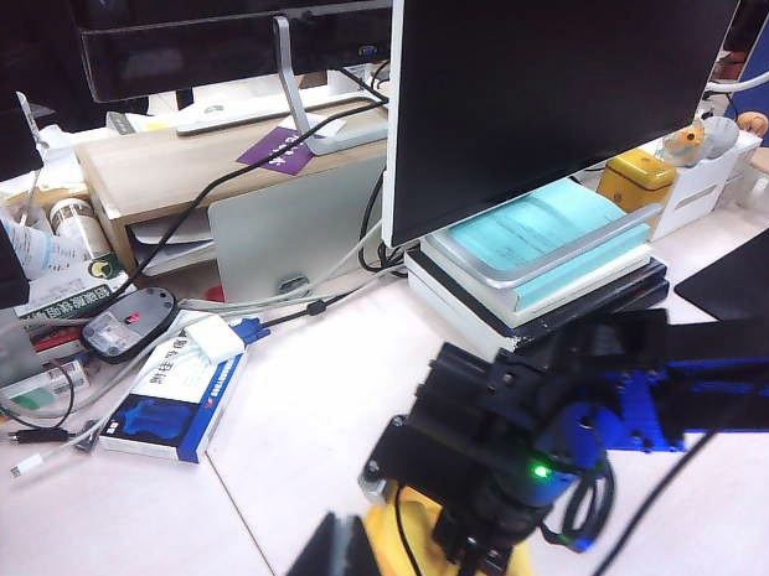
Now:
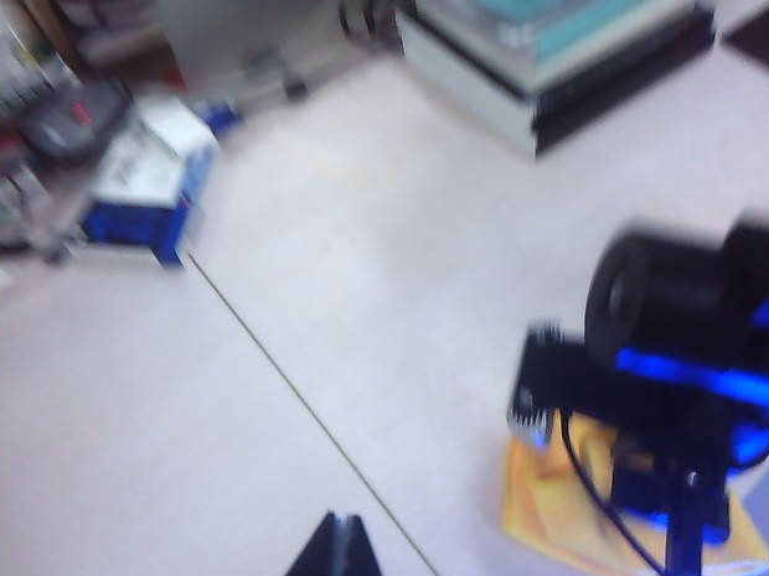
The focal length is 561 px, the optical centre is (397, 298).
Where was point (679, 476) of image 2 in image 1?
moved
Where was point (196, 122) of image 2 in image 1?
[231, 333]
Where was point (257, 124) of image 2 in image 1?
[282, 336]
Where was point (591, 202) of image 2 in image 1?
hidden
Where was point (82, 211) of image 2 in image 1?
[118, 405]
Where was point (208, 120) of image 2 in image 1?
[241, 332]
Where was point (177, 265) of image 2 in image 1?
[194, 459]
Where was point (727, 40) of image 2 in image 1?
[681, 287]
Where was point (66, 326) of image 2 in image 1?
[84, 512]
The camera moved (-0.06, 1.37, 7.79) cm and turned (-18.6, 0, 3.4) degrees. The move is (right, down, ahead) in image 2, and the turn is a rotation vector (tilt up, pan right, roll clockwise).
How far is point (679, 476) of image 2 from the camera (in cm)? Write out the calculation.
Same point in image 1: it moved, so can't triangulate
Depth ≈ 28.9 cm
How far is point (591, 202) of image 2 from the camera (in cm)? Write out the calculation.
Same point in image 1: hidden, so can't triangulate
Depth ≈ 54.0 cm
